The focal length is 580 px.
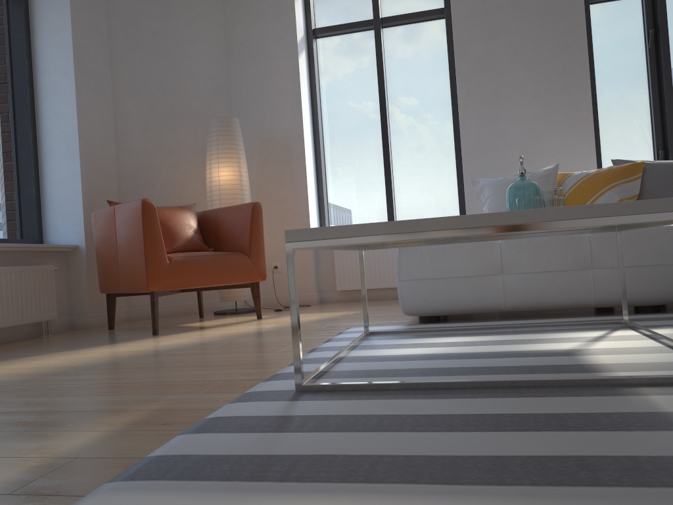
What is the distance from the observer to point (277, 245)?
5029mm

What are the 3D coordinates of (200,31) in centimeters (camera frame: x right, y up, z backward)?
(-117, 190, -501)

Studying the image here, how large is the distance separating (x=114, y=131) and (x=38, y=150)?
0.59m

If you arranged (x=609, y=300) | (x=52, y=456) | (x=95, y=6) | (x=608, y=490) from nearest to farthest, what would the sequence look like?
(x=608, y=490)
(x=52, y=456)
(x=609, y=300)
(x=95, y=6)

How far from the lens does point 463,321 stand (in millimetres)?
2976

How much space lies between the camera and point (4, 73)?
4.13 m

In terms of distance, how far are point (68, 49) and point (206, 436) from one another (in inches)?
152

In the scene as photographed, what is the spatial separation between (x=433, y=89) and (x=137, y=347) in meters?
3.54

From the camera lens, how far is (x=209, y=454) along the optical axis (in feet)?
3.54

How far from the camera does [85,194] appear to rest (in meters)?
4.18

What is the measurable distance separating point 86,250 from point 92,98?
1.15 m

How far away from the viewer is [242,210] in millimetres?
3939

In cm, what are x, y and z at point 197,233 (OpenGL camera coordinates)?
(-94, 13, -394)

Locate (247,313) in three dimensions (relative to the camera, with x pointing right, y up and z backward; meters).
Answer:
(-0.68, -0.47, -4.47)

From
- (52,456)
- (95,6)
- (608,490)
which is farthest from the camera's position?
(95,6)

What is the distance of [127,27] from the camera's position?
4.68 metres

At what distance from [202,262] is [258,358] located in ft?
4.81

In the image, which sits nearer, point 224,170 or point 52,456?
point 52,456

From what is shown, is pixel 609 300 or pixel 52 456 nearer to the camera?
pixel 52 456

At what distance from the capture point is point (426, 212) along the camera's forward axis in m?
5.21

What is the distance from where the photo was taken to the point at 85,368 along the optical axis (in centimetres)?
230

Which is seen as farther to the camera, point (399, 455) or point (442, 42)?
point (442, 42)

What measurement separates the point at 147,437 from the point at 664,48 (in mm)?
5001
